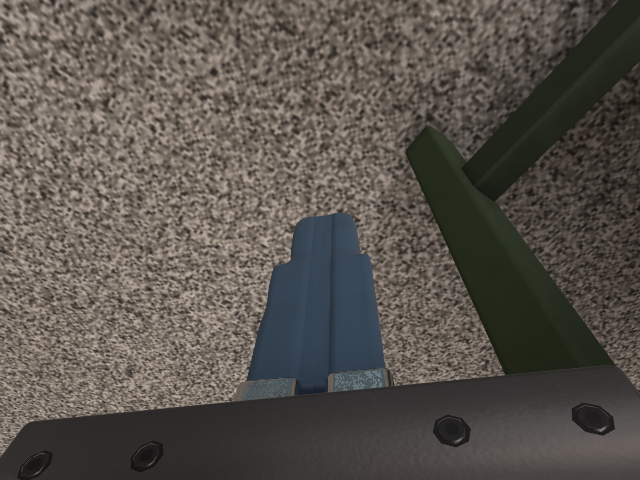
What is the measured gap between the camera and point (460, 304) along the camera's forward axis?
121.2 centimetres

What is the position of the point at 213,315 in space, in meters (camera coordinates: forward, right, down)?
(1.233, -0.307, 0.217)

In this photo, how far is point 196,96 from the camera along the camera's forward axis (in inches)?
35.25

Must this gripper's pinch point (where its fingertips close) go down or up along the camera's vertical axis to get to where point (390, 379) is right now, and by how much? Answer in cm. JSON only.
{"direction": "down", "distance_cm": 2.2}

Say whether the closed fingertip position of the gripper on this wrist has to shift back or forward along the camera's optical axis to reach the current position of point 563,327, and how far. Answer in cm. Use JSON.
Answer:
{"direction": "forward", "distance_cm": 26.1}

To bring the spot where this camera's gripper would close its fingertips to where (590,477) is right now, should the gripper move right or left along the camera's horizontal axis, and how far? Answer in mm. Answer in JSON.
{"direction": "right", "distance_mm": 27}

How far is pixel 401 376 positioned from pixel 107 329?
0.914 meters

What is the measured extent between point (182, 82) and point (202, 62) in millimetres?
61

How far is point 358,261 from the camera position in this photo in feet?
0.379

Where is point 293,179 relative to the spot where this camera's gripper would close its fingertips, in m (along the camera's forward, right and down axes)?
(0.846, -0.066, -0.145)

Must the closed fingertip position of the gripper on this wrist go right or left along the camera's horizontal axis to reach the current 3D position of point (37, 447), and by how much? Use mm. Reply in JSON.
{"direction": "left", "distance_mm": 48}

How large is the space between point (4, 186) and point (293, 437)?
1.211 m

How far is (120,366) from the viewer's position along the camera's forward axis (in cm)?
135.0

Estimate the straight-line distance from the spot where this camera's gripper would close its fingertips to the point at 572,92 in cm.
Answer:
60.6

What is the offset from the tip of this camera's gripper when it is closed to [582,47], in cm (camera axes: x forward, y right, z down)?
(46.7, 37.7, -28.2)

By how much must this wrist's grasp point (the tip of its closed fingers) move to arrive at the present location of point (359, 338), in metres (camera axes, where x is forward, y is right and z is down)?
(-0.064, 0.005, 0.017)

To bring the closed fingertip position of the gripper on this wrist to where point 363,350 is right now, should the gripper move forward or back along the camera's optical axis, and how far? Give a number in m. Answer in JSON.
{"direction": "back", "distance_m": 0.067}

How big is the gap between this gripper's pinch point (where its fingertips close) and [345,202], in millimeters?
886

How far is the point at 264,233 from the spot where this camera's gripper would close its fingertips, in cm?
93.9

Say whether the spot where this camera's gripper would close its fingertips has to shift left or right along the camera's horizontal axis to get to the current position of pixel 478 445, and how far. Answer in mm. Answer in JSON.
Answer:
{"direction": "right", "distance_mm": 17}
